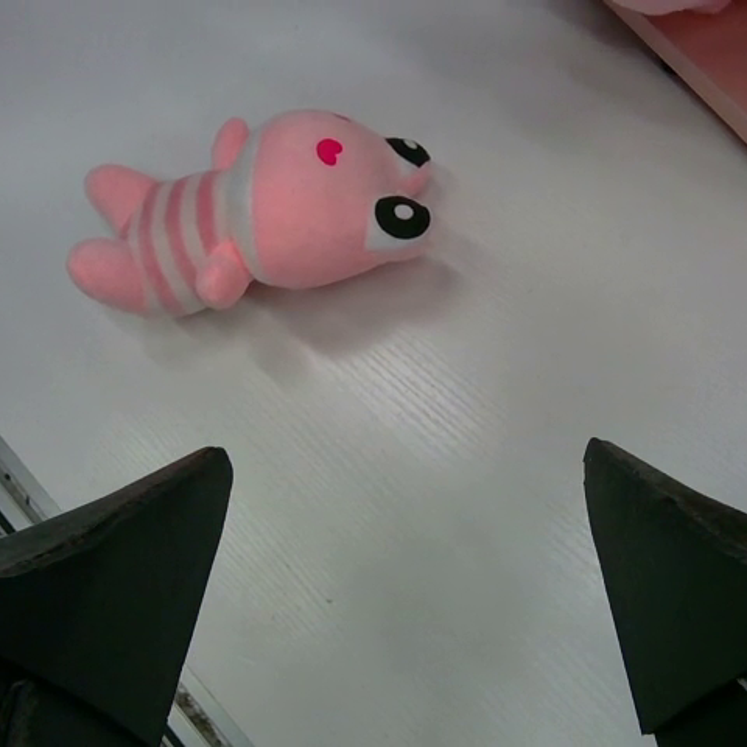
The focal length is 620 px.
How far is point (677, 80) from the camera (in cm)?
38.9
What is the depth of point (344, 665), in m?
0.317
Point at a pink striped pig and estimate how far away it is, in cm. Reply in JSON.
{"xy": [304, 203], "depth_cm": 29.9}
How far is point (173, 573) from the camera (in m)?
0.116
